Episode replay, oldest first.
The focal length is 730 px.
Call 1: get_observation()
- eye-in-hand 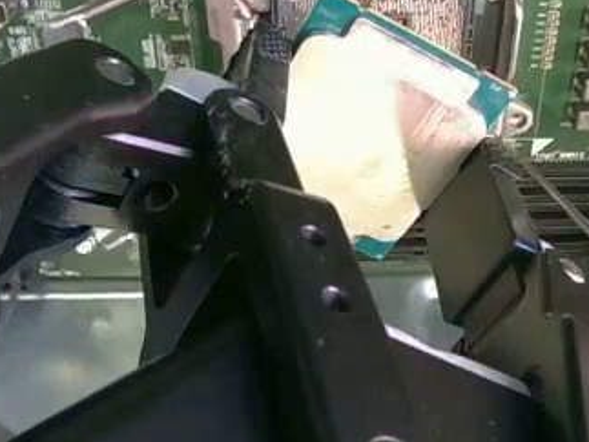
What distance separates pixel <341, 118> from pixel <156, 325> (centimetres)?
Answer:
Pixel <156, 325> lies at a distance from pixel <341, 118> of about 6 cm.
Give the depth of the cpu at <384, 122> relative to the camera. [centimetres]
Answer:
The camera sees the cpu at <384, 122> at a depth of 14 cm.
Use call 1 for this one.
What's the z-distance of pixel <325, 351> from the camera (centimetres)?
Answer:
Pixel <325, 351> appears at a camera distance of 7 cm.
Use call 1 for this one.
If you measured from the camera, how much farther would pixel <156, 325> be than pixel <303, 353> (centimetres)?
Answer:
Relative to pixel <303, 353>, pixel <156, 325> is further back by 3 cm.
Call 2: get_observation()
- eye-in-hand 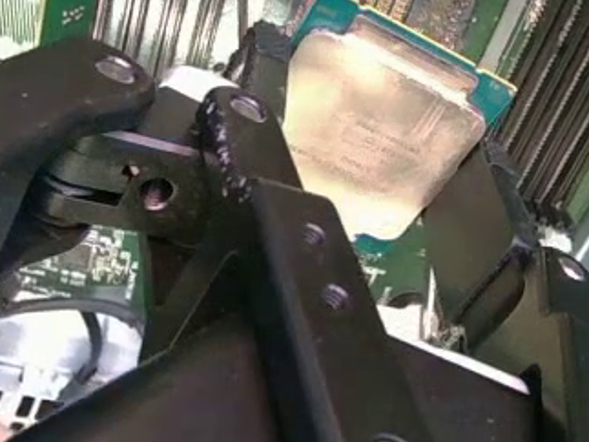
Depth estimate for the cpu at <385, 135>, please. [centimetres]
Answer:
The range from the camera to the cpu at <385, 135> is 14 cm.
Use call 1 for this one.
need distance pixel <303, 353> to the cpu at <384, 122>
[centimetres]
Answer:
The distance of pixel <303, 353> from the cpu at <384, 122> is about 8 cm.
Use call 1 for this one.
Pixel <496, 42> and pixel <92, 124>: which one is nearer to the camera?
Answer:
Comparing pixel <496, 42> with pixel <92, 124>, the nearer to the camera is pixel <92, 124>.
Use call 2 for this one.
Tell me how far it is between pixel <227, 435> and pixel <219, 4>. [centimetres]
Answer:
The actual distance between pixel <227, 435> and pixel <219, 4> is close to 16 cm.
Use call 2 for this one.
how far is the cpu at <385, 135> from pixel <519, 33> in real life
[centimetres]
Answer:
The real-world distance between pixel <519, 33> and the cpu at <385, 135> is approximately 8 cm.
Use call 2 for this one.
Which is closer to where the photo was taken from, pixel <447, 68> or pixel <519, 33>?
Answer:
Measured from the camera, the closer of pixel <447, 68> and pixel <519, 33> is pixel <447, 68>.
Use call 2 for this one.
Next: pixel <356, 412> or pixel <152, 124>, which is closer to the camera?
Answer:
The nearer to the camera, of pixel <356, 412> and pixel <152, 124>, is pixel <356, 412>.
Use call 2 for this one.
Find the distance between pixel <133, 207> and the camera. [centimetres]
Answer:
From the lens, pixel <133, 207> is about 10 cm away.
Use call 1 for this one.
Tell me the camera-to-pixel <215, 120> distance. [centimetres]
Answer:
Seen from the camera, pixel <215, 120> lies at a depth of 11 cm.
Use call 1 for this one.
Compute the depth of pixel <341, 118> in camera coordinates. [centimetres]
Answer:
Relative to the camera, pixel <341, 118> sits at a depth of 14 cm.
